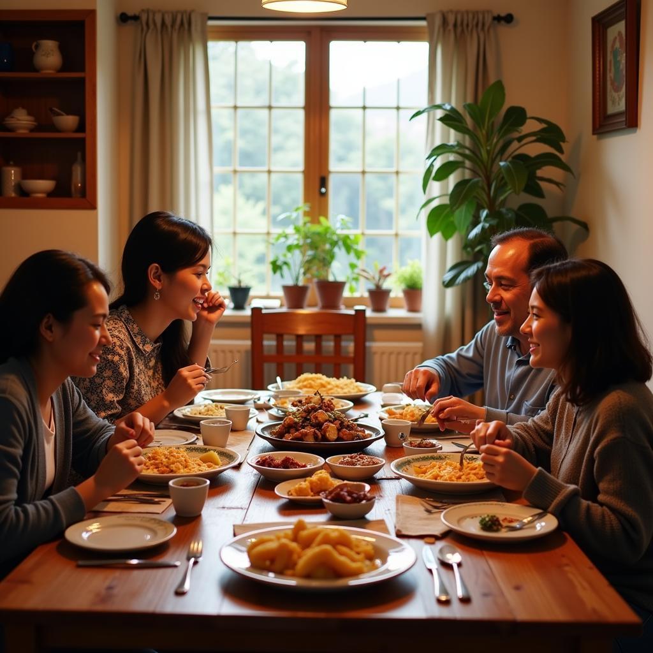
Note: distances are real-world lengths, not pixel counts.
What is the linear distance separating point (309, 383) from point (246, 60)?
250cm

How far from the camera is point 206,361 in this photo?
9.53 feet

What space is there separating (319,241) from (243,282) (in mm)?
581

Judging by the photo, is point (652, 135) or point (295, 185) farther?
point (295, 185)

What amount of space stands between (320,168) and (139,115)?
1023mm

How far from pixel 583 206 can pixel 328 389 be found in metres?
2.09

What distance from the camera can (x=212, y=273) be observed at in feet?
15.3

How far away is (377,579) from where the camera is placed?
4.03 feet

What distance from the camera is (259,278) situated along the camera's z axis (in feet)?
15.8

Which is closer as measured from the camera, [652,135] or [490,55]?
[652,135]

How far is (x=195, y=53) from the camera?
14.5 feet

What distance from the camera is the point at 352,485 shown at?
5.36 feet

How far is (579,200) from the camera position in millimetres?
4273

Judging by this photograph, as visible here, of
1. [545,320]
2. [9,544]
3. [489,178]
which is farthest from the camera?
[489,178]

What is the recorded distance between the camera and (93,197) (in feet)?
13.8

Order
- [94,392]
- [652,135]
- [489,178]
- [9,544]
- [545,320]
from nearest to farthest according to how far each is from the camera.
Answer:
[9,544], [545,320], [94,392], [652,135], [489,178]

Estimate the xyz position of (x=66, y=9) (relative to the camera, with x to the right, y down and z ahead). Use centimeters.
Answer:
(-128, -156, 411)

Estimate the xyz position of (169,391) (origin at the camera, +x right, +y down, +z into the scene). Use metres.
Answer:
(-0.41, 0.17, 2.17)

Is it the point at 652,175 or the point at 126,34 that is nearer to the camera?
the point at 652,175

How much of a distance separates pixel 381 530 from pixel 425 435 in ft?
2.57

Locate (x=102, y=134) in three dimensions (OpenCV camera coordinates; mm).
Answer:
(-1146, -983, 4266)

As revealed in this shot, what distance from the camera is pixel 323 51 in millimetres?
4605

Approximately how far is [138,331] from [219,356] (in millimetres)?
2066
